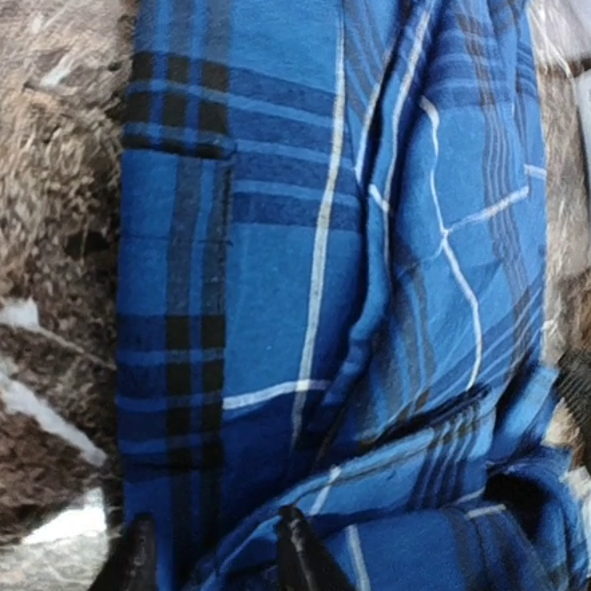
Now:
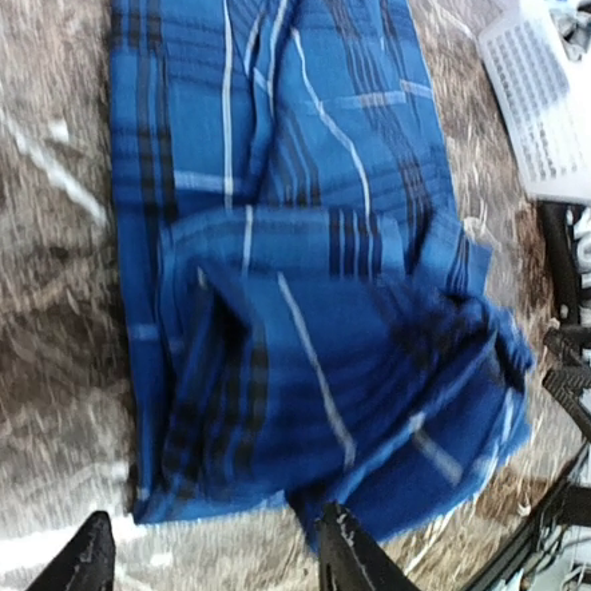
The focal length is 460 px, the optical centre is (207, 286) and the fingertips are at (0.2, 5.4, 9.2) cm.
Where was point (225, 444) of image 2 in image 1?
out of view
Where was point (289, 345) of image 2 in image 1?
out of view
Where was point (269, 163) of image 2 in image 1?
[372, 363]
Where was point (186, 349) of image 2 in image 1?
out of view
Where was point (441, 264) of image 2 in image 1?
[522, 424]
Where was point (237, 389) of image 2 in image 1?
out of view
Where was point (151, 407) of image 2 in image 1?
out of view
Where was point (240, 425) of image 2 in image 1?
out of view
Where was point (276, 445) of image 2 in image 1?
out of view
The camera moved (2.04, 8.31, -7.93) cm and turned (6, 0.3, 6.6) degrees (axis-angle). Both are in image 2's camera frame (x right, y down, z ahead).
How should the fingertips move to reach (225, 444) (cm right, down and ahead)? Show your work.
Match in image 1: out of view, so can't triangulate
Depth ≈ 14.3 cm
Right of the camera ≈ 0.6 cm
Down from the camera ≈ 5.1 cm
From the fingertips = (right, down, depth) - fingertips = (0.6, 5.1, 14.3) - (0.2, 5.4, 9.2) = (0.4, -0.3, 5.1) cm
Is that point where the fingertips would close? no
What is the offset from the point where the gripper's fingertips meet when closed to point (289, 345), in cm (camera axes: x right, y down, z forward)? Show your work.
Match in image 1: out of view, so can't triangulate
Depth ≈ 16.4 cm
Right of the camera = (x - centre x) * depth / focal length = (289 - 207) * 16.4 / 460 = 2.9 cm
Down from the camera = (y - centre y) * depth / focal length = (345 - 286) * 16.4 / 460 = 2.1 cm
From the fingertips = (right, down, depth) - fingertips = (2.9, 2.1, 16.4) - (0.2, 5.4, 9.2) = (2.7, -3.3, 7.2) cm
Is that point where the fingertips would close? no
